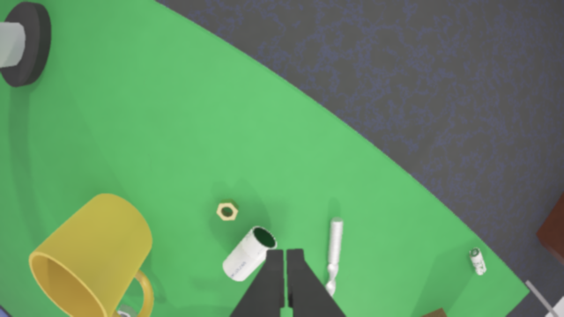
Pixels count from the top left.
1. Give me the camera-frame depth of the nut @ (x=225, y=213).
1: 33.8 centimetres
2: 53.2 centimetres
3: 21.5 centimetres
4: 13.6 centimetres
3
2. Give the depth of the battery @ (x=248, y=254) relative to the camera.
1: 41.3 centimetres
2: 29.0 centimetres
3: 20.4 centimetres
3
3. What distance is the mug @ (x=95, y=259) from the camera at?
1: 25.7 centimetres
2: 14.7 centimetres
2
